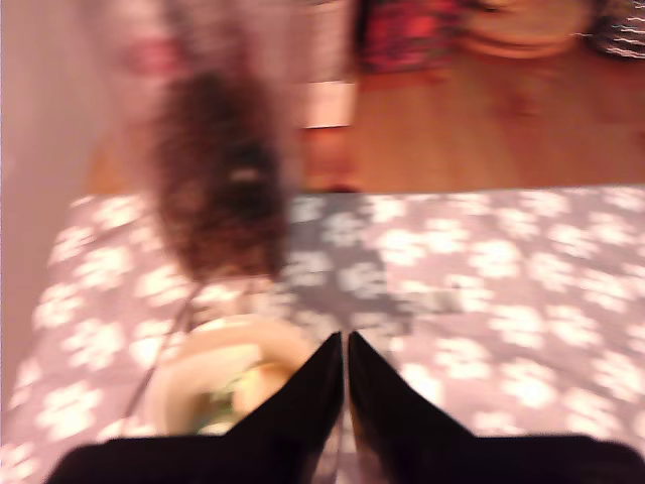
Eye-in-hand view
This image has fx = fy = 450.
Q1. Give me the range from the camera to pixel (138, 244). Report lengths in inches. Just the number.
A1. 13.5

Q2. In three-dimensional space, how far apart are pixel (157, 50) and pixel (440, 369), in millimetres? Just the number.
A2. 256

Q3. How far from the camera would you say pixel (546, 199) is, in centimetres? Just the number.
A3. 39.6

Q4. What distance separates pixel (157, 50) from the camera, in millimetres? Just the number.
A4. 238

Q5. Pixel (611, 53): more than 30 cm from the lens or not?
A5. Yes.

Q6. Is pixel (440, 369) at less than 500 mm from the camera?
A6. Yes.

